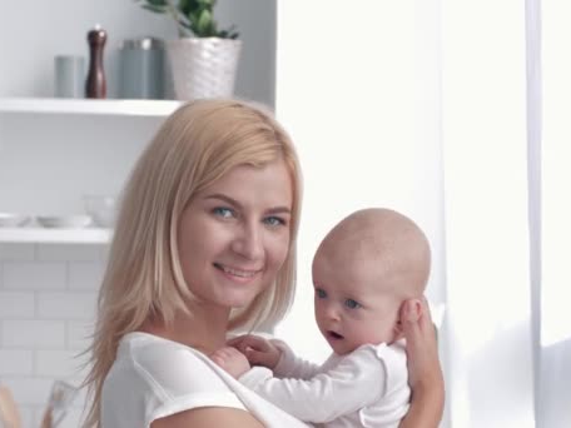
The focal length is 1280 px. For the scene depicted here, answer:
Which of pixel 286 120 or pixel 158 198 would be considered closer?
pixel 158 198

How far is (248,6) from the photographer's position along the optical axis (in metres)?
4.80

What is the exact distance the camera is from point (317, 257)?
7.09 feet

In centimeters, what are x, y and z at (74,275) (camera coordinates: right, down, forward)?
(-79, 23, 482)

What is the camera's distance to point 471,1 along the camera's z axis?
3737mm

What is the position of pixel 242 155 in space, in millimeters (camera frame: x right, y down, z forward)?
(-64, -86, 1891)

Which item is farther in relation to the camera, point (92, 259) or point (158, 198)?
point (92, 259)

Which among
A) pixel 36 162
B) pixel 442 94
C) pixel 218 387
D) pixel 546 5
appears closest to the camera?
pixel 218 387

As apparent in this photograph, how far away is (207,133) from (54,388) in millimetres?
2690

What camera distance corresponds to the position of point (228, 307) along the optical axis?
207 cm

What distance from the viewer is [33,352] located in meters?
4.80

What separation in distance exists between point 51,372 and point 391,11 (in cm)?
185

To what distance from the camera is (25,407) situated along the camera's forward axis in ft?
15.6

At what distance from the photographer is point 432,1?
4.18 meters

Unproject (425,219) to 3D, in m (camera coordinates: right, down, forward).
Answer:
(0.45, 0.02, 4.13)

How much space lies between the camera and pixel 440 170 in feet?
13.6

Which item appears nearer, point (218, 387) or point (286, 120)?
point (218, 387)

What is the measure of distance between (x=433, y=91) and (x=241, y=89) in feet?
2.97

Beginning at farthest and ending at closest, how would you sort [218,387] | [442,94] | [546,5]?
1. [442,94]
2. [546,5]
3. [218,387]

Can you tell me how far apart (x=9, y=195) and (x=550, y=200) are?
2423 millimetres

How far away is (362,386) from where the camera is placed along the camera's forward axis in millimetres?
1993

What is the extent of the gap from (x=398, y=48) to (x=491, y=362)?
111 cm

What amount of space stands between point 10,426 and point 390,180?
5.00ft
